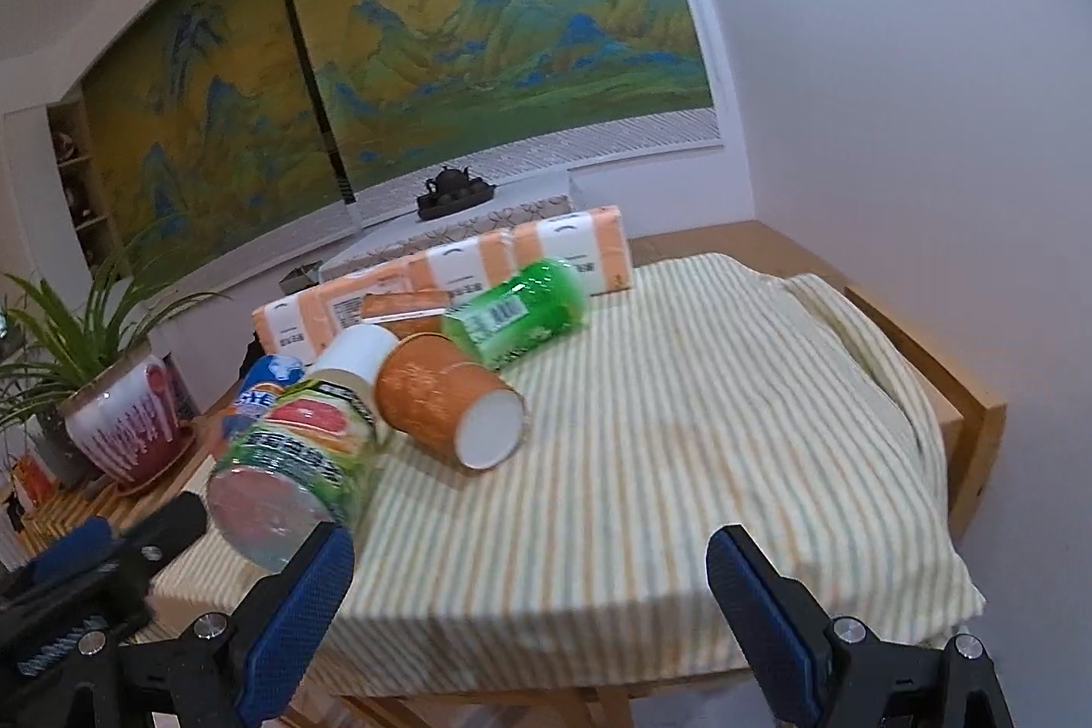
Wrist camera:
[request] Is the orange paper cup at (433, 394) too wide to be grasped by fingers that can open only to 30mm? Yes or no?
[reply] yes
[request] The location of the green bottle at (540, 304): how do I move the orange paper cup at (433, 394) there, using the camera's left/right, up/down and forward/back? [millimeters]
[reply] right: 65mm, up: 74mm, forward: 115mm
